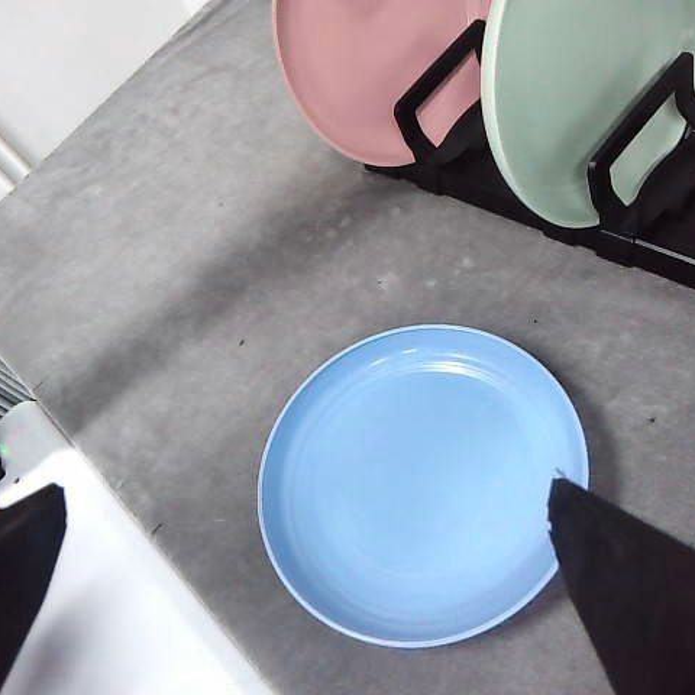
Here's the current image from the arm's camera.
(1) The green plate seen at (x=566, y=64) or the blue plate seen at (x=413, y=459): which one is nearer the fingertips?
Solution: blue plate
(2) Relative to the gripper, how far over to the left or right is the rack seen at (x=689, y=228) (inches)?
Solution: 9.5 right
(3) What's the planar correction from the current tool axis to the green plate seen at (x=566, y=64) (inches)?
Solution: 6.0 right, 3.4 up
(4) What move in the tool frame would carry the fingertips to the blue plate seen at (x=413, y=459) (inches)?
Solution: 2.6 right, 5.6 down, 9.9 forward
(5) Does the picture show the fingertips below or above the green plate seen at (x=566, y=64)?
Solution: below
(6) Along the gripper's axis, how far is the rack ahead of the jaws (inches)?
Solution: 12.1
